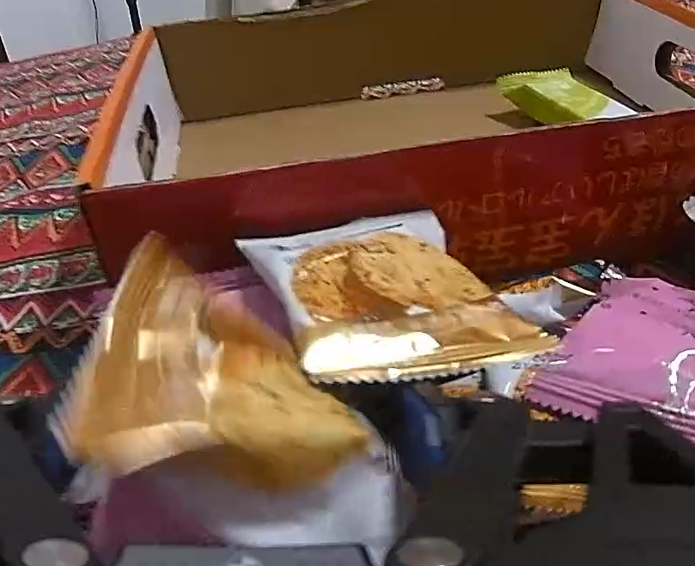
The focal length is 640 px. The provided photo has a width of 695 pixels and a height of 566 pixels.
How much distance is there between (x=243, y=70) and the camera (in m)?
0.401

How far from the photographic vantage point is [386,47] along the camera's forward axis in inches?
16.06

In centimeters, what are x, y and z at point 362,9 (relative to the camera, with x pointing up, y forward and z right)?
(17.5, 39.1, 1.4)

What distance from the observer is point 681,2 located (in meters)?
0.624

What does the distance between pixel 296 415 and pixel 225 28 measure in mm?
326

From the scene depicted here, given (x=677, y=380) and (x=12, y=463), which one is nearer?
(x=12, y=463)

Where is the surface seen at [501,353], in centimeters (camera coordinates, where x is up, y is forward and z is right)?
(-1.7, 14.8, 3.6)

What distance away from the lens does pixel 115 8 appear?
65.18 inches

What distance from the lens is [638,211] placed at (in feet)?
0.783

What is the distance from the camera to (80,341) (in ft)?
0.794

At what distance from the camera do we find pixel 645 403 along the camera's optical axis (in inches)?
6.22

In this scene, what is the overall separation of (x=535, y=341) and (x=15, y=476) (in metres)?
0.121

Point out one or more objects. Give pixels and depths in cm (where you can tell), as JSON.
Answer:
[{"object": "open red cardboard box", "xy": [424, 190], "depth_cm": 21.3}, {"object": "green packet", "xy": [562, 95], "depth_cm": 35.1}, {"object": "gold-and-white cracker packet", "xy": [201, 396]}, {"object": "biscuit packet", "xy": [390, 302], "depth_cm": 16.3}]

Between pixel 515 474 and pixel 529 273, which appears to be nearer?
pixel 515 474

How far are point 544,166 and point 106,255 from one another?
155 millimetres

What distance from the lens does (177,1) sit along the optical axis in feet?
5.656

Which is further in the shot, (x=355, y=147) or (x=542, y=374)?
(x=355, y=147)

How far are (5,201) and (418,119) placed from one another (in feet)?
0.856
